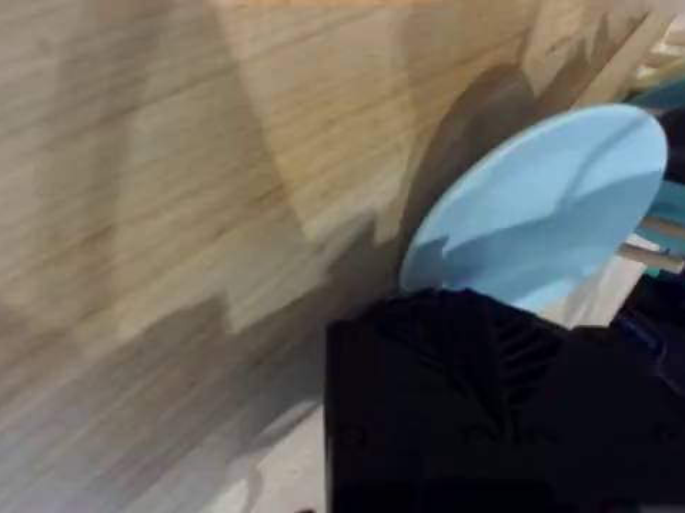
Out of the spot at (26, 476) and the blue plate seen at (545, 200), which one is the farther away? the blue plate seen at (545, 200)
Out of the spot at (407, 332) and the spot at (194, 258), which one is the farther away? the spot at (407, 332)
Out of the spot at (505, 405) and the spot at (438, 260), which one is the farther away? the spot at (438, 260)
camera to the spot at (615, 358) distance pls 15.3 cm
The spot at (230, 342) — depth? 13.5 cm
